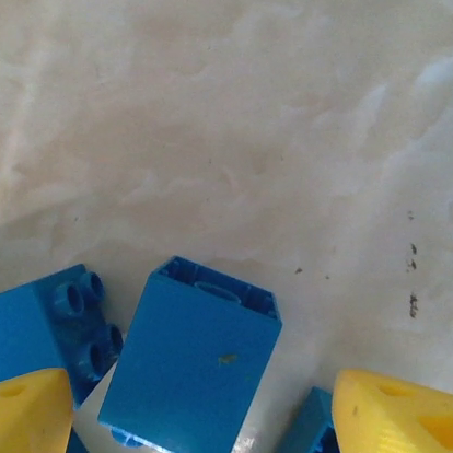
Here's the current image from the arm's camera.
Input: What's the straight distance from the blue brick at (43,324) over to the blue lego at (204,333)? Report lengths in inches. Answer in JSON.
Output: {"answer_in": 1.5}
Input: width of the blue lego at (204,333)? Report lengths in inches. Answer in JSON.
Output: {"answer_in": 1.2}
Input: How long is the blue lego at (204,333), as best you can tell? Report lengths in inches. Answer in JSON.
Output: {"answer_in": 1.8}
